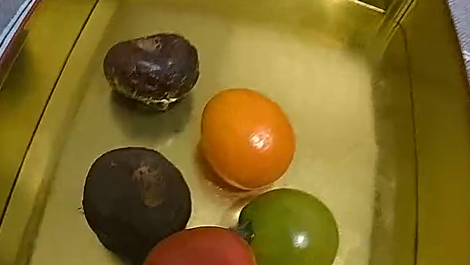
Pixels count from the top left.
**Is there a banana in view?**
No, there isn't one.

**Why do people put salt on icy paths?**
Salt lowers the freezing point of water, which helps the ice melt.

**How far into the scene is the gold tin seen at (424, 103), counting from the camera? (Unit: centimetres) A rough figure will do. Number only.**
18

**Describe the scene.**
A shiny gold container holds several small rounded items. Two are dark brown, and the others are orange, green and red. The red one is partly cut off at the bottom of the photo.

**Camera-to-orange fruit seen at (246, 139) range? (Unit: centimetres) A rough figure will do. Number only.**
14

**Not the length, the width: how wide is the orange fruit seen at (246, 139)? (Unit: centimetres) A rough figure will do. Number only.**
4

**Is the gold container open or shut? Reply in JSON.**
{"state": "open"}

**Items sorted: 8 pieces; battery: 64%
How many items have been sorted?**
8 pieces

